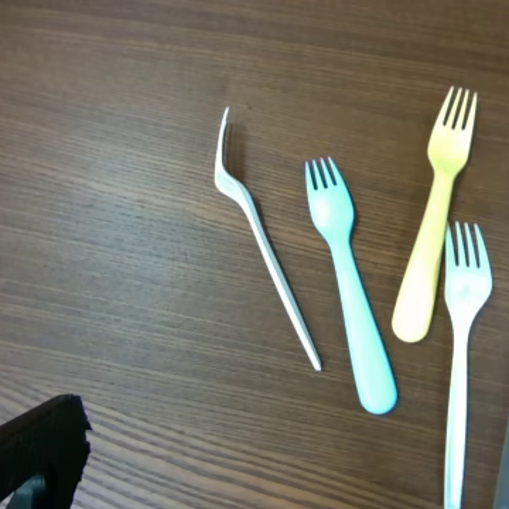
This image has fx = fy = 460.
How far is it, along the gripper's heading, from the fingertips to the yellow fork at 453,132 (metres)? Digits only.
0.222
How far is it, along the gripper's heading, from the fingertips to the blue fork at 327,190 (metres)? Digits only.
0.195
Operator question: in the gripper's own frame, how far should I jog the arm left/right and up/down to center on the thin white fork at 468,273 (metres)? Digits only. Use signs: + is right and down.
[0.093, 0.054]
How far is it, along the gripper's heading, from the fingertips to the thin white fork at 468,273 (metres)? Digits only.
0.164
